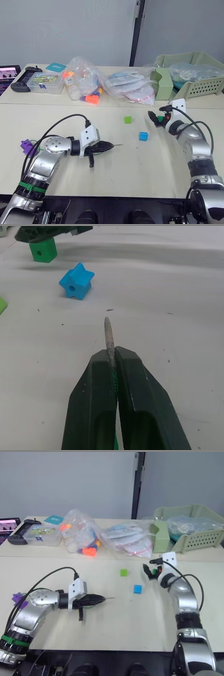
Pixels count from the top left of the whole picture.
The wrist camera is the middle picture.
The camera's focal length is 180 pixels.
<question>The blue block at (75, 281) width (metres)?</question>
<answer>approx. 0.032 meters</answer>
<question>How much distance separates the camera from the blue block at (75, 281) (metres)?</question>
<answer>approx. 0.194 meters</answer>
